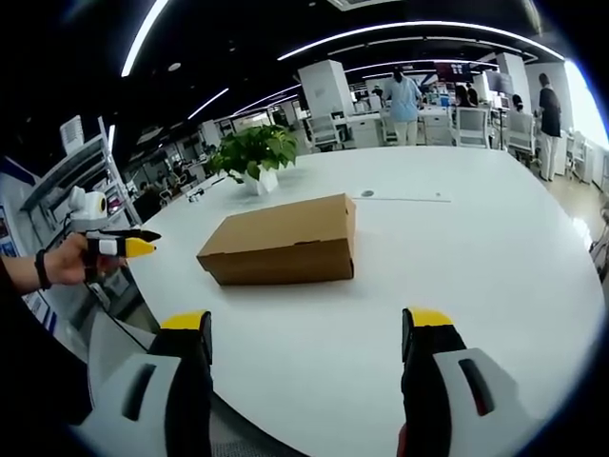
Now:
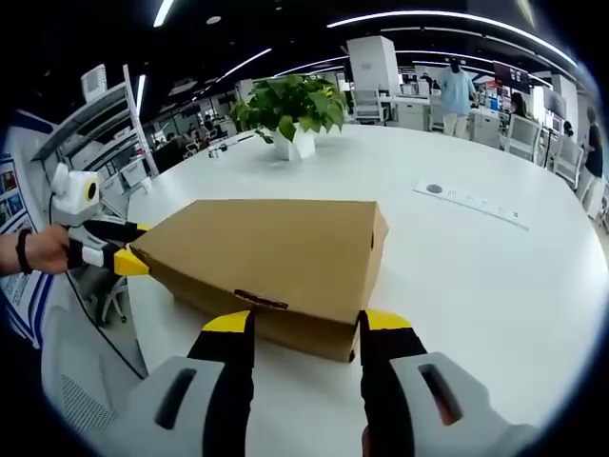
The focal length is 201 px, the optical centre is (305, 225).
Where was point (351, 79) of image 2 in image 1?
[306, 107]
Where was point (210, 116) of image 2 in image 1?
[178, 162]
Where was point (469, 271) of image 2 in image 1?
[391, 239]
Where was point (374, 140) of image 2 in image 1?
[325, 166]
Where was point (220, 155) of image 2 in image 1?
[199, 199]
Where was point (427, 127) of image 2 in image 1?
[381, 139]
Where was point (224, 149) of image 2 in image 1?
[201, 192]
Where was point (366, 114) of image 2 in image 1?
[324, 139]
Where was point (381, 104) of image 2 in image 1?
[335, 127]
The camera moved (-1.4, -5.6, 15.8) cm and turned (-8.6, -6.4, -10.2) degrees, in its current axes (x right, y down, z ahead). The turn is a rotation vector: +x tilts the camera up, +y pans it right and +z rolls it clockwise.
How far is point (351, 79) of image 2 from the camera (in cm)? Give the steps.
Same point in image 1: (306, 107)
Lens distortion: too large to triangulate
Depth ≈ 442.3 cm
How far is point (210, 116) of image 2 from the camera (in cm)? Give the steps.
Same point in image 1: (178, 162)
Lens distortion: too large to triangulate
Depth ≈ 519.6 cm
